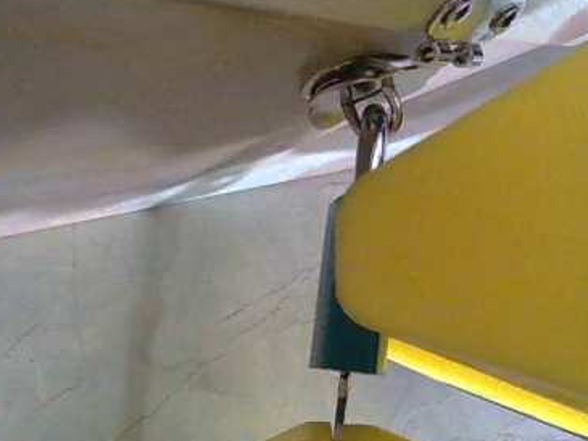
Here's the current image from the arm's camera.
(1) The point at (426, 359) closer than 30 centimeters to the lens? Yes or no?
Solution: yes
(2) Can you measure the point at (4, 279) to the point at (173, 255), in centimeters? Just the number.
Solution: 3.4
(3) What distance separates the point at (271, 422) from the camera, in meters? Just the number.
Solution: 0.130
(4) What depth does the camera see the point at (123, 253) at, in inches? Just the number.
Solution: 4.8
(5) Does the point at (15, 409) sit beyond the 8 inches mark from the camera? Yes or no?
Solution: no
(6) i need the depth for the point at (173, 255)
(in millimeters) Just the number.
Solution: 131
